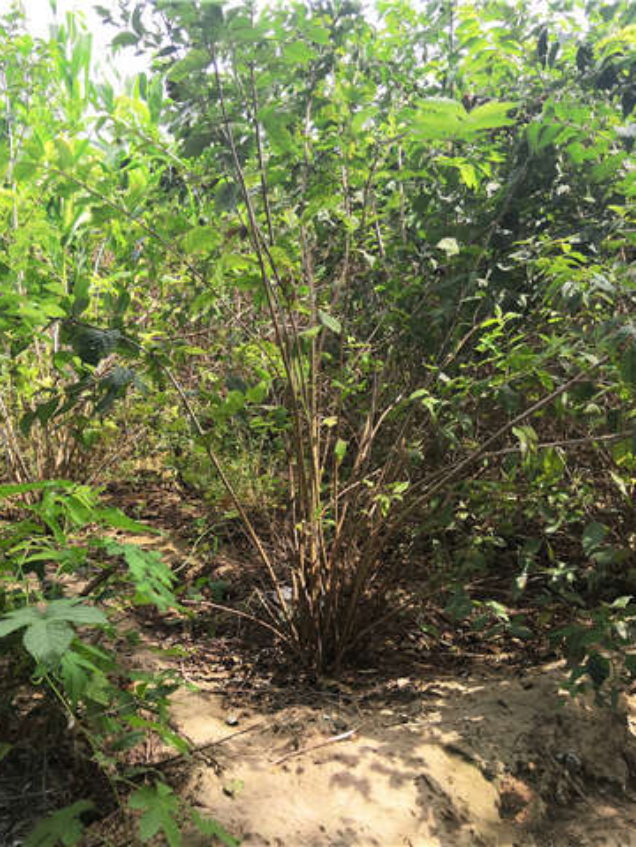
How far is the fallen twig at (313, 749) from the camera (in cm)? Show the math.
Endpoints: (272, 763), (357, 731)
True span ≈ 17.7 cm
Span in pixels = sqrt((357 - 272)^2 + (763 - 731)^2) = 91 px
Focal length ≈ 880 px
Depth = focal length * true span / span in pixels = 880 * 17.7 / 91 = 171.2 cm
